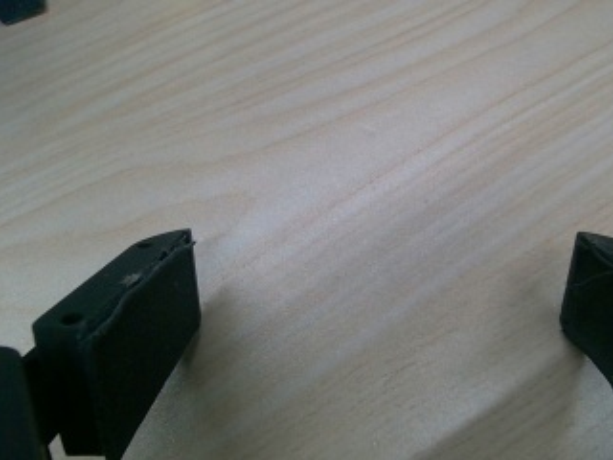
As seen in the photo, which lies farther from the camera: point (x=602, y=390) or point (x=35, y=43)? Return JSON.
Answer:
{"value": "point (x=35, y=43)"}
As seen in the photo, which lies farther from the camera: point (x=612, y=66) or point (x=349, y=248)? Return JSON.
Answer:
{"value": "point (x=612, y=66)"}
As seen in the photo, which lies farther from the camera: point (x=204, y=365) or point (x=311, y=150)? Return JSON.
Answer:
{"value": "point (x=311, y=150)"}
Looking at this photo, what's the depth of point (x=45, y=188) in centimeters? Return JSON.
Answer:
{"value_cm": 12.2}
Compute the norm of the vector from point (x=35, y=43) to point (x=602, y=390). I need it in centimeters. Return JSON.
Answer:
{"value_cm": 19.9}
